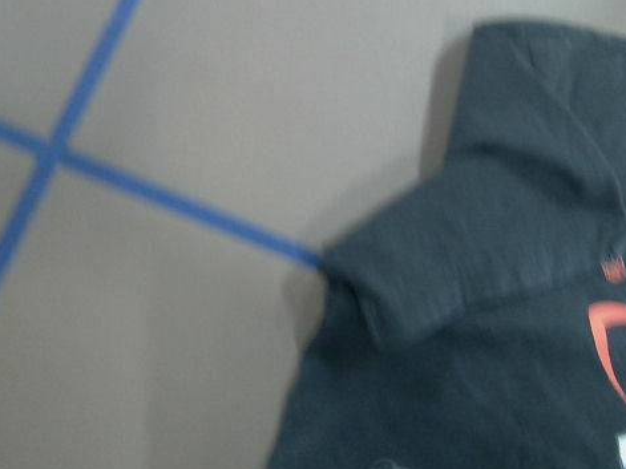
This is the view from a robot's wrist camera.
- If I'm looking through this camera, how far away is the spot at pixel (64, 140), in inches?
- Roughly 12.3 in.
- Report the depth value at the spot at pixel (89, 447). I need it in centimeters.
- 28.8 cm, roughly.
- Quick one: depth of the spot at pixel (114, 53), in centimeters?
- The spot at pixel (114, 53) sits about 32.8 cm away.
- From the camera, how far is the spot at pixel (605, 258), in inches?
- That's 15.2 in.
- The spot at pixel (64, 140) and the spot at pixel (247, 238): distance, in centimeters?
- The distance is about 10.5 cm.
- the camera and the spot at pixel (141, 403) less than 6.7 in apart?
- No.
